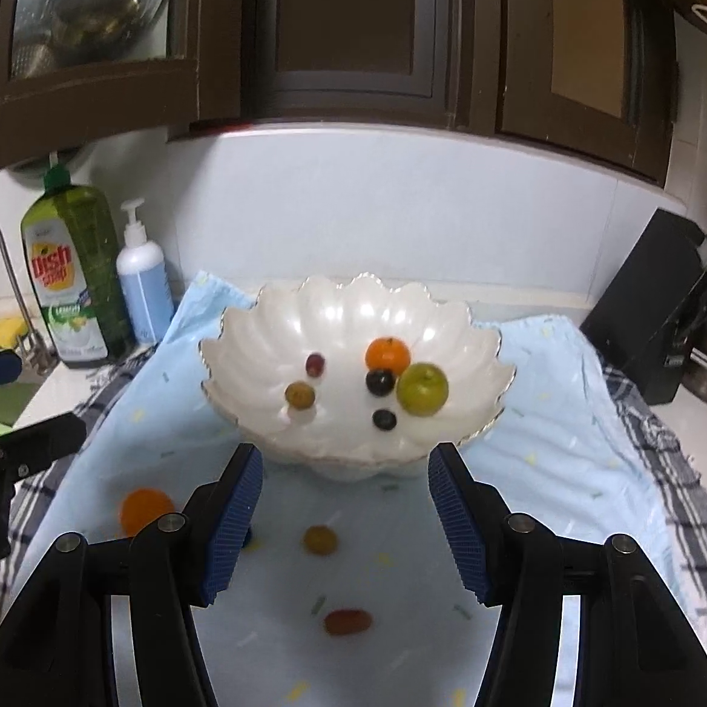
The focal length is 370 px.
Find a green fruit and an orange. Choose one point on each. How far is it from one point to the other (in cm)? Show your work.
Green fruit: pixel (422, 385), depth ≈ 32.1 cm
Orange: pixel (143, 505), depth ≈ 22.1 cm
Gap in the image plane ≈ 22.6 cm
Depth gap = 32.1 - 22.1 = 10.0 cm
Total distance = √(gap in the image plane² + depth gap²) = √(22.6² + 10.0²) = 24.7 cm
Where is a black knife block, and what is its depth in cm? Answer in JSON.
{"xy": [634, 324], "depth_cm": 36.4}
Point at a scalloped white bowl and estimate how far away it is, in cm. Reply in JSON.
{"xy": [264, 344], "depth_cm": 40.1}
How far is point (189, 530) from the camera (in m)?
0.072
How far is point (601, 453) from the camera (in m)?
0.302
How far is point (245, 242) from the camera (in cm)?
43.5
